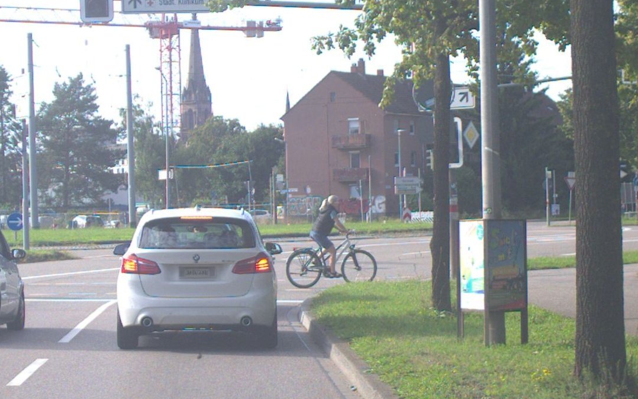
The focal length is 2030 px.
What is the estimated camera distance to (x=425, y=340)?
21019mm

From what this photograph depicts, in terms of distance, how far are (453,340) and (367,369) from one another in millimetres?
2831

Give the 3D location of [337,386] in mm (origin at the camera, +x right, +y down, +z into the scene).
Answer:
(169, 1655, 18097)

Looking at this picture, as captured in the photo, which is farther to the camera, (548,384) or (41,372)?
(41,372)

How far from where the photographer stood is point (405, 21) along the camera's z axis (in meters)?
23.0

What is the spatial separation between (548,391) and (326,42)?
33.2 feet

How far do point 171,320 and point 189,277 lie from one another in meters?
0.50

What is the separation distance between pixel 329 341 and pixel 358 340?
2.58 metres

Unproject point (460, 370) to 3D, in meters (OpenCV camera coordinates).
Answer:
(1.16, 1.40, 16.77)

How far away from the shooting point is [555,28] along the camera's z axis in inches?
901

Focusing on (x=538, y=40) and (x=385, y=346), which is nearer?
(x=385, y=346)

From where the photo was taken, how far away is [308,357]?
848 inches

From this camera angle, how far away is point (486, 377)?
1629cm

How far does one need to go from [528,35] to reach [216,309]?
4.69 m

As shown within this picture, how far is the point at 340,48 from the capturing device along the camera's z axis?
2387 cm

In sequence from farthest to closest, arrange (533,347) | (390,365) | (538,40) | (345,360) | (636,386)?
(538,40) → (345,360) → (533,347) → (390,365) → (636,386)

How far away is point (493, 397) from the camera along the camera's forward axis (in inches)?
579

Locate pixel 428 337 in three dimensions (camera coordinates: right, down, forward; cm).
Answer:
(114, 143, 2121)

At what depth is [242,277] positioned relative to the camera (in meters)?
22.0

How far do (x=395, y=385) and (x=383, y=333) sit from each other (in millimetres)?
5472

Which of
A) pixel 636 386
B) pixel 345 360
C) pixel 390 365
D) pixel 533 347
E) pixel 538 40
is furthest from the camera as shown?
pixel 538 40

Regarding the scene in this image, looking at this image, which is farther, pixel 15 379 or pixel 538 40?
pixel 538 40

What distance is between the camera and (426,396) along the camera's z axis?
15.1 metres
